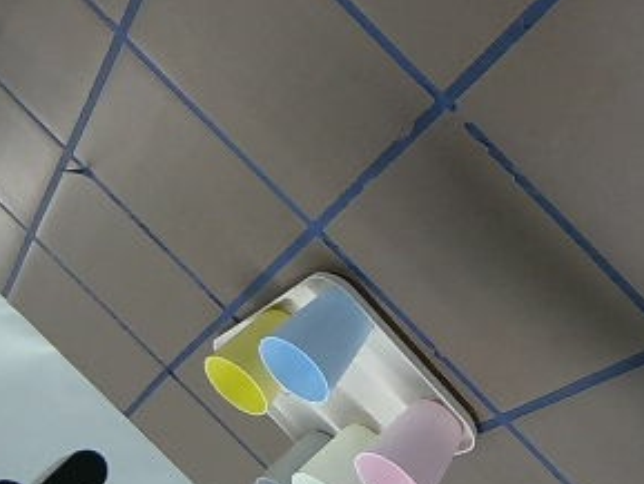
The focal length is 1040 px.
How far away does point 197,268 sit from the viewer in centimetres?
111.1

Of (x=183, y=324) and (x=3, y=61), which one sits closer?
(x=3, y=61)

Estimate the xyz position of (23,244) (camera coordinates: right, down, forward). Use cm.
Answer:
(-37.6, 0.1, 136.1)

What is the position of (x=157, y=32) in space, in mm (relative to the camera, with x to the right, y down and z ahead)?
(-138, -177, 881)

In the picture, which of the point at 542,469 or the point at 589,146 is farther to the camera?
the point at 542,469

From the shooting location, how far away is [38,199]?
1243 mm

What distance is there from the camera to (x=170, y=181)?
1031 mm

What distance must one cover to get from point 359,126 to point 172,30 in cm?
19.1

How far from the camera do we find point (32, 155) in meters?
1.182

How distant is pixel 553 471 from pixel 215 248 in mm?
395

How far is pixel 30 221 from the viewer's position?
1.305m

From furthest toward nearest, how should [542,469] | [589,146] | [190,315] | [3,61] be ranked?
[190,315], [3,61], [542,469], [589,146]

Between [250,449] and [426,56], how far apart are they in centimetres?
74.7

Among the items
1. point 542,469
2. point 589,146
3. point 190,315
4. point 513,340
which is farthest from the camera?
point 190,315

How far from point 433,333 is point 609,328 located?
19.0 centimetres

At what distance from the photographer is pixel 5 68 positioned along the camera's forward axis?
42.90 inches

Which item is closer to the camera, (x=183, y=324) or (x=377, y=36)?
(x=377, y=36)

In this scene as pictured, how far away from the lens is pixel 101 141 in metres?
1.065

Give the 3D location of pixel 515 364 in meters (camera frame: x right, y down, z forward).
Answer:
(0.163, 0.103, 0.867)

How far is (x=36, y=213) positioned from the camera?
1.276 meters

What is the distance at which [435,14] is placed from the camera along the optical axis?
0.672 metres

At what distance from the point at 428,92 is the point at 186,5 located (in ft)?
0.755

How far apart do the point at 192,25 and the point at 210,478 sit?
803mm
